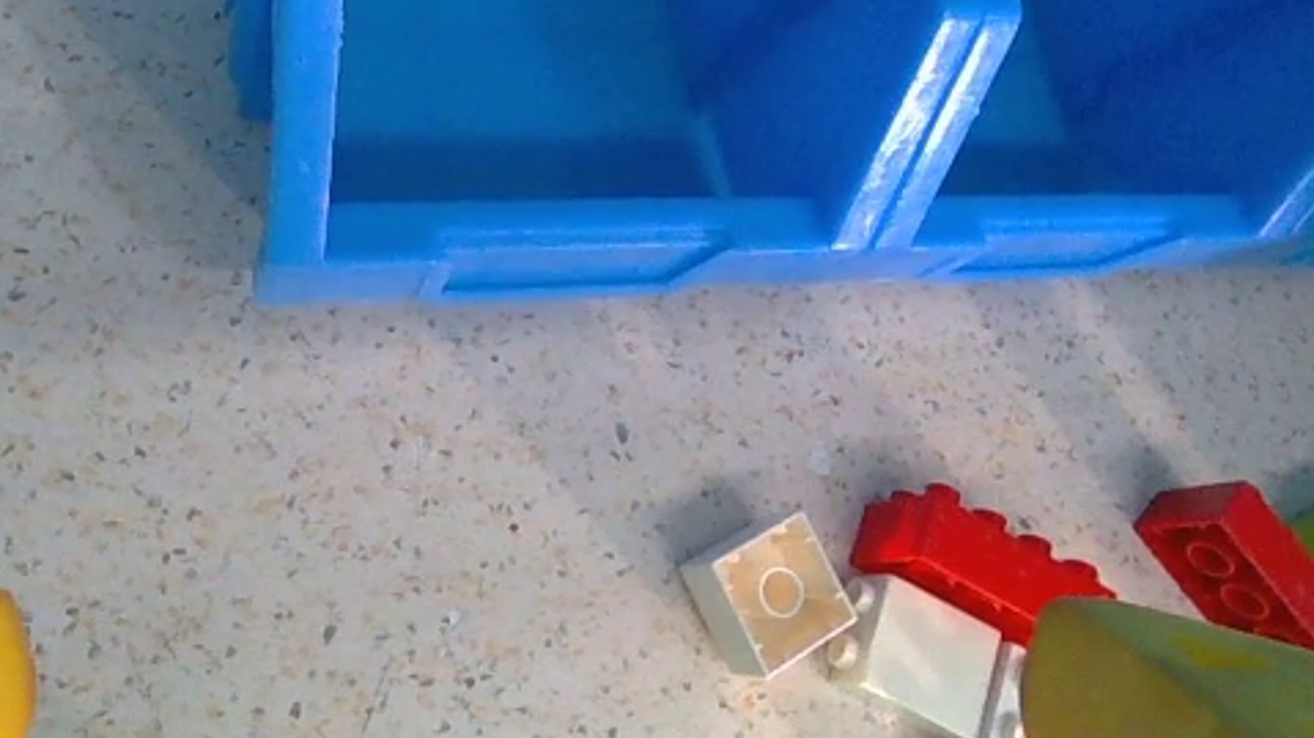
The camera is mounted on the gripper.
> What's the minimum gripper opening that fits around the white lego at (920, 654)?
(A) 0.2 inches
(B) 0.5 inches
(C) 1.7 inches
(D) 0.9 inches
(C)
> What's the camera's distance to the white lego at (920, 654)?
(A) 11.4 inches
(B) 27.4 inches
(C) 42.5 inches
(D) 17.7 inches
(A)
